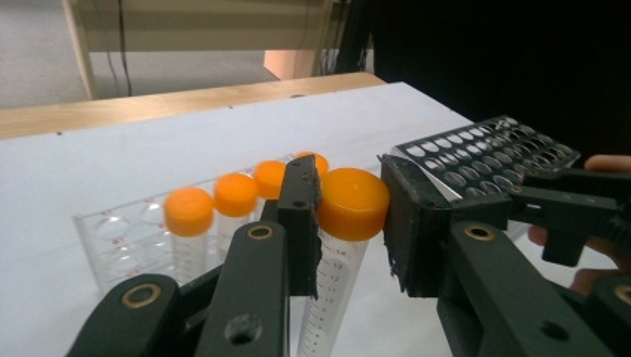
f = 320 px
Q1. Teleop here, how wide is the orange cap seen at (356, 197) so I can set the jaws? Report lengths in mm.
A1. Around 19 millimetres.

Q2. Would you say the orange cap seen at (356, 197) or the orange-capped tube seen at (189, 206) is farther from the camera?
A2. The orange-capped tube.

